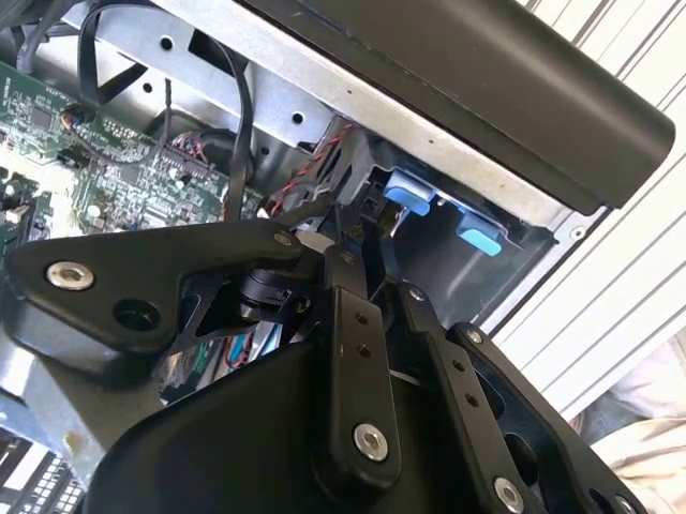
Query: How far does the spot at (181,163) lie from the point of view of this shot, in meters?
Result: about 0.273 m
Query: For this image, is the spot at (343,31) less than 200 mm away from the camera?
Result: yes
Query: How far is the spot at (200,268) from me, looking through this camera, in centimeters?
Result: about 8.6 cm
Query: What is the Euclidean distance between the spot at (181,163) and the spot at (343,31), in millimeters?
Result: about 194 mm
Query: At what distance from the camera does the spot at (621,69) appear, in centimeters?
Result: about 27.3 cm
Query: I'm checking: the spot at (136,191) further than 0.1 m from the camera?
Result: yes
